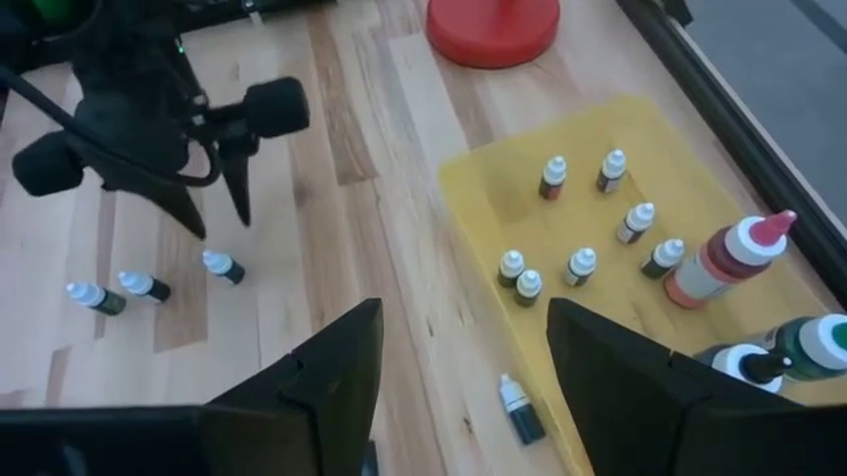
Sweeping the white cap located at (825, 351) closer to the small dark bottle located at (86, 292): fingers go on which side of the white cap located at (825, 351), left or right, in the camera view?
right
From the camera's perspective, should a hand pushing the small dark bottle located at (86, 292) sideways toward the gripper start on its left or right side?
left
If the gripper moved sideways into the white cap located at (825, 351), which side of the gripper, right or left, would trail behind the contact, as the camera sees it?
left
Suppose someone pokes the red-capped food coloring bottle located at (736, 255) so it slides right in the picture; does it go away from the centre or toward the centre of the frame?
away from the centre
Pulled directly away from the camera, would the small dark bottle located at (86, 292) lead the way ahead of the white cap located at (825, 351)?
yes
